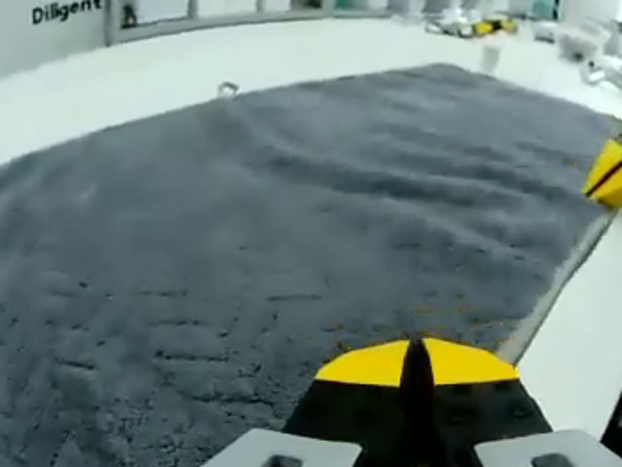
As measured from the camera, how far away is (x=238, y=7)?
7.377 feet

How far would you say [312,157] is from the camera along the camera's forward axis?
25.1 centimetres

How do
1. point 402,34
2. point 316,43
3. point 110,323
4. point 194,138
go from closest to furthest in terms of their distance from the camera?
point 110,323 → point 194,138 → point 316,43 → point 402,34

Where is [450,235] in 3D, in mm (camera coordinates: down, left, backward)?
(2, -69, -178)

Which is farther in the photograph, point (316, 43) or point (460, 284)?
point (316, 43)

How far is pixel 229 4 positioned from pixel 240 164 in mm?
2508

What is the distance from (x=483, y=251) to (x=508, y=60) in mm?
701

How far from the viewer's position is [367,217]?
19.4 cm

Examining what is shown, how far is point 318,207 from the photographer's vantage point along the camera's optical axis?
8.04 inches

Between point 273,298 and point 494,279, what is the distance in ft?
0.31

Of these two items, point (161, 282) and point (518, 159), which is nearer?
point (161, 282)

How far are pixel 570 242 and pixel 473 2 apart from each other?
4.41 m

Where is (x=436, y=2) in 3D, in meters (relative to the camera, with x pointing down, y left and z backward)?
(-2.331, -1.161, -3.102)

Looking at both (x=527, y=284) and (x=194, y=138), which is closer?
(x=527, y=284)

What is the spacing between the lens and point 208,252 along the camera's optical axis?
175 mm

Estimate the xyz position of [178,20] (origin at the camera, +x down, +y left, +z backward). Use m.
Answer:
(-1.279, 0.937, -2.021)

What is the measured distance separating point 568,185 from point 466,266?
4.91 inches

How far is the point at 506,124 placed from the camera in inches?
12.01

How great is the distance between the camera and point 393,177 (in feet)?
0.73

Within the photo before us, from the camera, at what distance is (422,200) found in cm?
20.6

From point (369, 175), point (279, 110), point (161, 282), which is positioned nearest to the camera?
point (161, 282)

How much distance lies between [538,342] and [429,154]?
6.55 inches

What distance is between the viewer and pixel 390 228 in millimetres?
186
